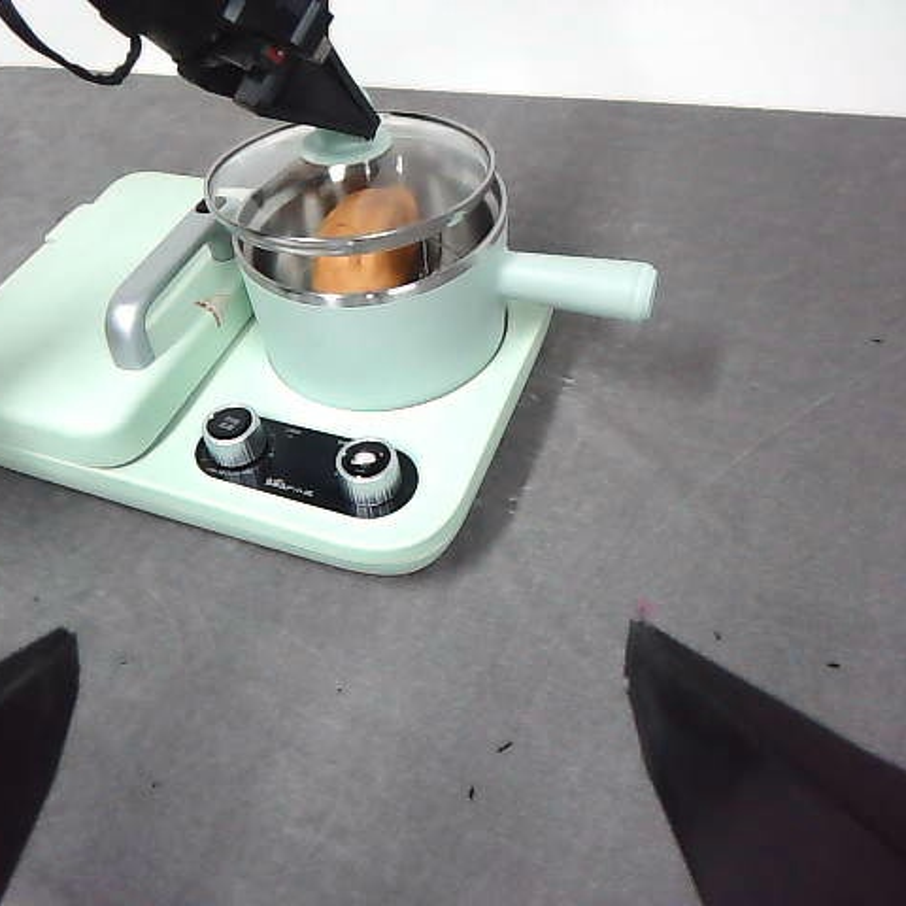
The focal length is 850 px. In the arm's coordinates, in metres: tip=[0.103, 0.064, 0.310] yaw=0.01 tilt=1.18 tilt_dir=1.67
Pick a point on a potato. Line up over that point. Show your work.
Potato: at (363, 270)
Going straight down, the gripper lands: below the picture
Error right in the picture ~ -0.021 m
Error up in the picture ~ 0.304 m
Picture right, in the arm's axes = (cos(yaw), sin(yaw)) = (cos(0.01), sin(0.01)) = (1.000, 0.010)
Picture up, in the arm's axes = (-sin(yaw), cos(yaw)) = (-0.010, 1.000)
Move = error right * picture right + error up * picture up = -0.021 * (1.000, 0.010) + 0.304 * (-0.010, 1.000) = (-0.024, 0.304) m
Target = tip + move = (0.103, 0.064) + (-0.024, 0.304) = (0.079, 0.368) m
Distance to move = sqrt((-0.024)**2 + 0.304**2) = 0.305 m
Already lined up (within 0.02 m)? 0.305 >= 0.02, so no
